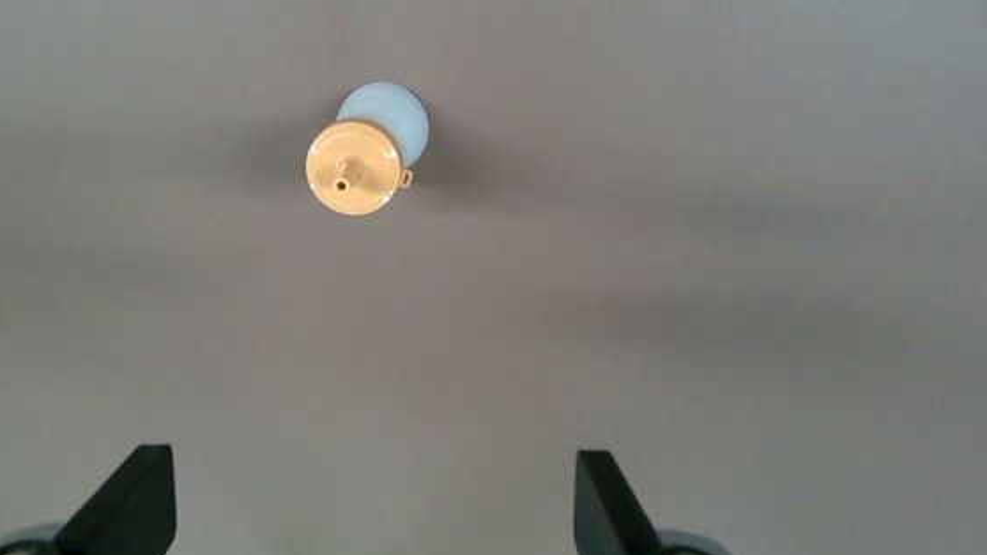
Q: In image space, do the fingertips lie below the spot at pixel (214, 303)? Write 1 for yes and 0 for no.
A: 1.
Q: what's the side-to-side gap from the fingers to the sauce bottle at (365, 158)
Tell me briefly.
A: Approximately 2.0 cm to the left.
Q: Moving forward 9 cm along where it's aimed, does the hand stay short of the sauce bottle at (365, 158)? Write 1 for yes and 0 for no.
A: 1
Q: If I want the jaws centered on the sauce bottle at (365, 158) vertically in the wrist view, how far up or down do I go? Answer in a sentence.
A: That's 6.6 cm up, gripper frame.
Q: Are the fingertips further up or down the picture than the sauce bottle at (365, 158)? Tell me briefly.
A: The fingertips are further down in the picture.
